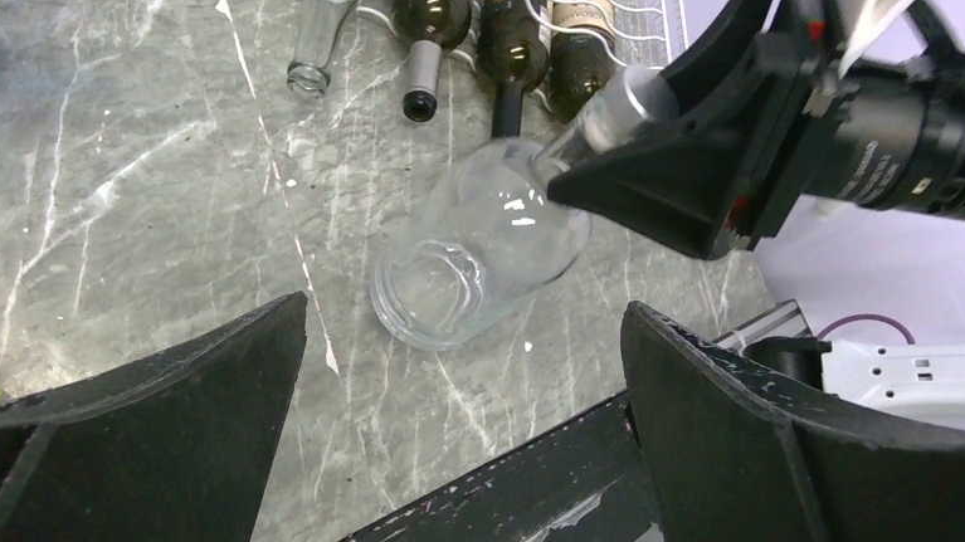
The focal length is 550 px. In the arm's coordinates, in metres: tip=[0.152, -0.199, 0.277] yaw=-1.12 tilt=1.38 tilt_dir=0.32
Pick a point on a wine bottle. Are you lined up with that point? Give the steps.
Wine bottle: at (513, 38)
Spot straight below the gripper: (247, 417)
Offset right in the image ≈ 0.159 m
Offset up in the image ≈ 0.354 m
Image right, in the arm's axes = (cos(yaw), sin(yaw)) = (cos(-1.12), sin(-1.12)) = (0.436, -0.900)
Image up, in the arm's axes = (-sin(yaw), cos(yaw)) = (0.900, 0.436)
Move = offset right × image right + offset up × image up = 0.159 × (0.436, -0.900) + 0.354 × (0.900, 0.436) = (0.388, 0.011) m
Target = tip + move = (0.152, -0.199) + (0.388, 0.011) = (0.540, -0.188) m
Distance to move = √(0.388² + 0.011²) = 0.388 m
Lined up (within 0.02 m)? 0.388 ≥ 0.02, so no
